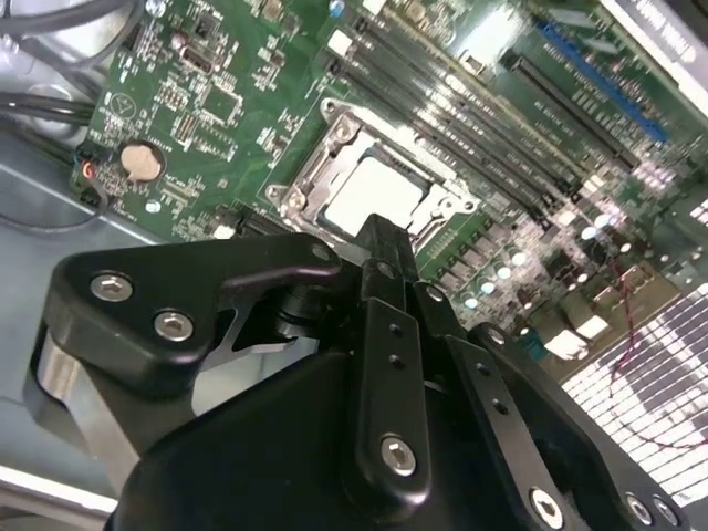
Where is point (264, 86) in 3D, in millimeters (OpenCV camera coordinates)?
(-43, -87, 215)

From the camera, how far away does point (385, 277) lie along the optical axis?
4.76 inches

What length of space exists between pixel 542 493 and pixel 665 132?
207 millimetres

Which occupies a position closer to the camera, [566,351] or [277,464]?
[277,464]

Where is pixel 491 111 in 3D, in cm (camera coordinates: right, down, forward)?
(7.0, -7.7, 21.9)

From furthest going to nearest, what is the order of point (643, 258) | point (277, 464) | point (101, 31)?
point (643, 258) → point (101, 31) → point (277, 464)

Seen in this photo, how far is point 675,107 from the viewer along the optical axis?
0.529 ft

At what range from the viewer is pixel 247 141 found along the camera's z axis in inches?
9.05

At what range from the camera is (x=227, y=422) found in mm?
64

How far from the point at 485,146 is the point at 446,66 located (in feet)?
0.15

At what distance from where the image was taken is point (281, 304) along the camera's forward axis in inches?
4.25

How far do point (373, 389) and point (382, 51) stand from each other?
0.18 metres

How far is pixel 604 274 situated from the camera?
0.27 metres

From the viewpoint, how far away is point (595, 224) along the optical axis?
0.25 m

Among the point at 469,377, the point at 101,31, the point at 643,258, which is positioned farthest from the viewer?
the point at 643,258

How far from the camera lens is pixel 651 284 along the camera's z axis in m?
0.26

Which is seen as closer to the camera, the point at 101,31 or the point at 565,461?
the point at 565,461

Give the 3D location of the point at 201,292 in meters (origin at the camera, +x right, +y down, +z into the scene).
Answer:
(-0.028, 0.005, 0.080)

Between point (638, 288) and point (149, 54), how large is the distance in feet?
0.98

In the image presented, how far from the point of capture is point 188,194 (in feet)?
0.81

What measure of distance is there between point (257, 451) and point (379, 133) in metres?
0.19

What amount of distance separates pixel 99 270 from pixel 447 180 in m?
0.20

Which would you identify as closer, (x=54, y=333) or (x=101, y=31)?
(x=54, y=333)
